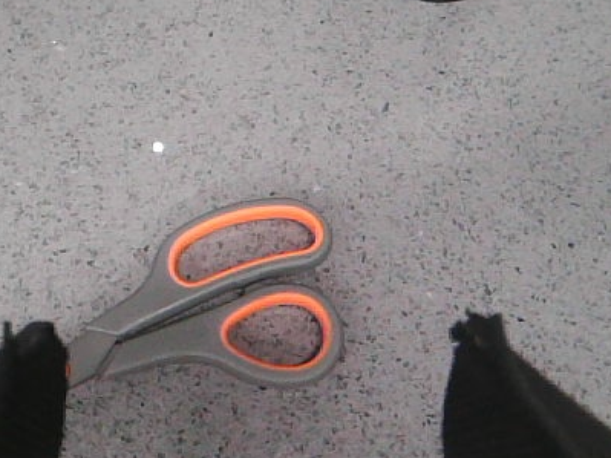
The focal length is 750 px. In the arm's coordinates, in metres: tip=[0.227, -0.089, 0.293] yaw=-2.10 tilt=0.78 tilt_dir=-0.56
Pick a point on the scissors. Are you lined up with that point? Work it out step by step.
Scissors: pixel (150, 330)
Spot straight below the gripper: (227, 452)
Error right in the image ≈ -0.032 m
Error up in the image ≈ 0.044 m
Image right, in the arm's axes = (cos(yaw), sin(yaw)) = (cos(-2.10), sin(-2.10)) = (-0.505, -0.863)
Image up, in the arm's axes = (-sin(yaw), cos(yaw)) = (0.863, -0.505)
Move = error right × image right + error up × image up = -0.032 × (-0.505, -0.863) + 0.044 × (0.863, -0.505) = (0.054, 0.005) m
New position = tip + move = (0.227, -0.089) + (0.054, 0.005) = (0.281, -0.084) m
Length of the move = √(0.054² + 0.005²) = 0.054 m
Lined up (within 0.02 m)? 0.054 ≥ 0.02, so no
